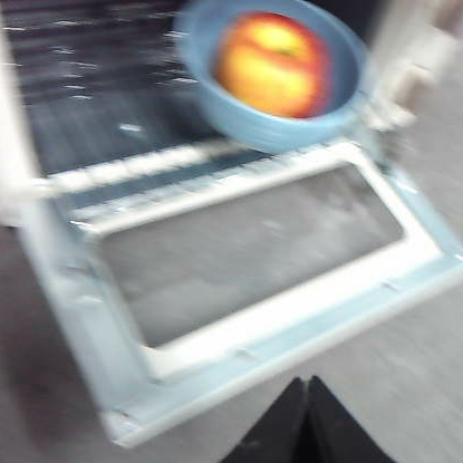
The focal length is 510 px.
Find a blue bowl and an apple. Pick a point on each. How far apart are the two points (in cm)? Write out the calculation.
Blue bowl: at (203, 21), depth ≈ 34.8 cm
Apple: at (272, 61), depth ≈ 35.3 cm
Difference in the image plane ≈ 5.3 cm
Depth difference = 35.3 - 34.8 = 0.5 cm
Total distance = √(difference in the image plane² + depth difference²) = √(5.3² + 0.5²) = 5.3 cm
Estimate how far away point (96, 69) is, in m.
0.41
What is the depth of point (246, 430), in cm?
33.0
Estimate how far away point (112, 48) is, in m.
0.42
